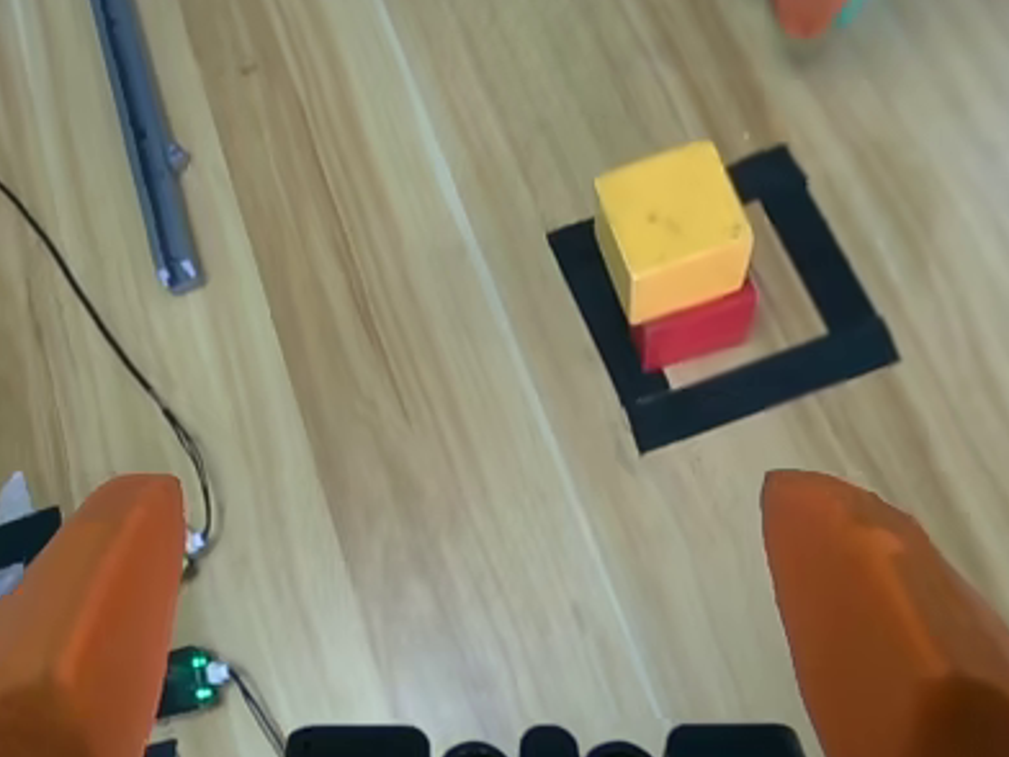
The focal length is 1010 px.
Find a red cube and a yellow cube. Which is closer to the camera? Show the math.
Red cube: pixel (719, 325), depth: about 36.0 cm
Yellow cube: pixel (673, 225), depth: about 31.7 cm
Comparison: 31.7 < 36.0
Closer: yellow cube
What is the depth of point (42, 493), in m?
0.42
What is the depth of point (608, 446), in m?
0.38
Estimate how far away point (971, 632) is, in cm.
10.4
